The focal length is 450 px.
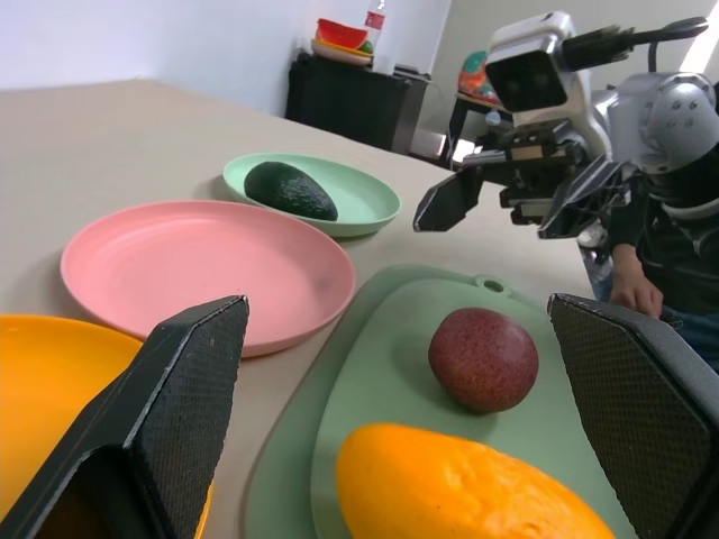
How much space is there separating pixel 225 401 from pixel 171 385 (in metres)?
0.025

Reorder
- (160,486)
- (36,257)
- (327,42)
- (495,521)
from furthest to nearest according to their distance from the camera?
(327,42), (36,257), (495,521), (160,486)

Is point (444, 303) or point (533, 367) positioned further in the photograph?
point (444, 303)

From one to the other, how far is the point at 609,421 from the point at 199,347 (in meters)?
0.073

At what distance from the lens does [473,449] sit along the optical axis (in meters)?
0.163

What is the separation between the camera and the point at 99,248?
0.303m

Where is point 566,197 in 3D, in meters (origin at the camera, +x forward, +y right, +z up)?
(0.212, 0.100, 0.036)

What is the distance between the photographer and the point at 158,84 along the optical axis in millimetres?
826

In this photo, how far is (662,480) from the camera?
6.4 cm

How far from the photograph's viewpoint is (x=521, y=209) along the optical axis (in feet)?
0.938

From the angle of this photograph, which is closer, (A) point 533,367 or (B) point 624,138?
(A) point 533,367

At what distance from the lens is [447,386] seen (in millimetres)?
245

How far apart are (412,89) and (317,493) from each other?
0.988 m

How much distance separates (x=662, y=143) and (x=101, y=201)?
44.5cm

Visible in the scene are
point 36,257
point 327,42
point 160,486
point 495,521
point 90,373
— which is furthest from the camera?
point 327,42

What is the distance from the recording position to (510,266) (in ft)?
1.455

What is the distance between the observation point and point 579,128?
258mm

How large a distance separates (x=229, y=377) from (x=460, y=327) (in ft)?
0.574

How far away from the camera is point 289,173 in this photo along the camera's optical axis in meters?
0.425

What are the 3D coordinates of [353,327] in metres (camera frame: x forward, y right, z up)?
(0.299, -0.005, -0.038)

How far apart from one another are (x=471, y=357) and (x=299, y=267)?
0.164m

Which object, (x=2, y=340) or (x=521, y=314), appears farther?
(x=521, y=314)

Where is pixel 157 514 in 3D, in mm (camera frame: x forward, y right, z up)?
(61, -28, -34)
